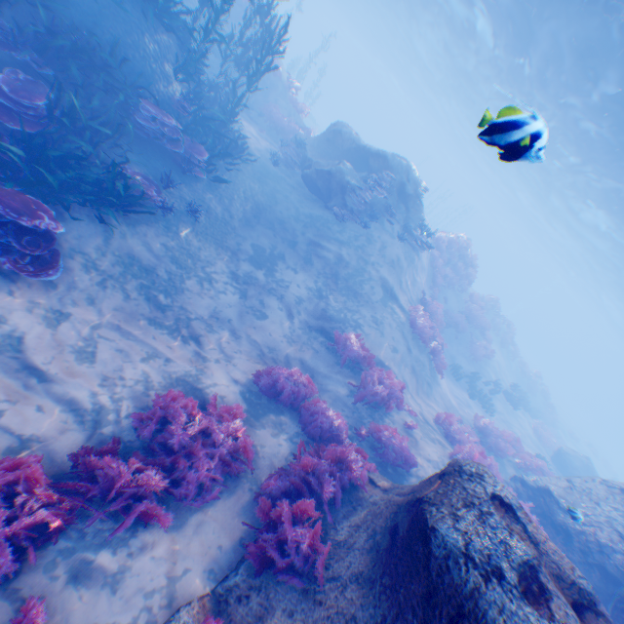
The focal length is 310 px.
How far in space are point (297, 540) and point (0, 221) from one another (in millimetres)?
6963

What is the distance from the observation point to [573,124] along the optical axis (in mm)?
18375

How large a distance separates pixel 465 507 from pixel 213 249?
8610 mm

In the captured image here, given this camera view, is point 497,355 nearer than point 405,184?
No

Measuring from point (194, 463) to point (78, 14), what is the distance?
35.2ft

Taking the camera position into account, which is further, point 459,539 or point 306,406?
point 306,406

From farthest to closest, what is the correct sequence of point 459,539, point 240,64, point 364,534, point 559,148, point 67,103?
point 559,148 > point 240,64 > point 67,103 > point 364,534 > point 459,539

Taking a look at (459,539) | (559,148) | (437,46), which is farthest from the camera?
(437,46)

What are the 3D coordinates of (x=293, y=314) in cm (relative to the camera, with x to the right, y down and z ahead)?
(-59, 8, 1025)

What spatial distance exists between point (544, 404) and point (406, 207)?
2735 centimetres

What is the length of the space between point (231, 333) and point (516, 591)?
7.29 m

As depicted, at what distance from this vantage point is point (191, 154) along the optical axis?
9930 mm

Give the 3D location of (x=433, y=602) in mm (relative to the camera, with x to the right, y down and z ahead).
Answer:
(1337, 3196, 3438)

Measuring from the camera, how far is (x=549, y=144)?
22938mm

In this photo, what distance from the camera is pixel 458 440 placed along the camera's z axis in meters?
10.7

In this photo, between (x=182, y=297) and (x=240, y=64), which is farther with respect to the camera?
(x=240, y=64)

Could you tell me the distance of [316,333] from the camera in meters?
10.3

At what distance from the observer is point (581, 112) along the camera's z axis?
55.6 ft

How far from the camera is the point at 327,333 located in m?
10.5

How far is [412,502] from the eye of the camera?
4777mm

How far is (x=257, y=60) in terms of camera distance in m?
10.8

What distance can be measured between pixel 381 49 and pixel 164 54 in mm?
49752

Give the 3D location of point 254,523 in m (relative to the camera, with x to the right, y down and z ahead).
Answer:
(-0.96, 3.54, 5.23)
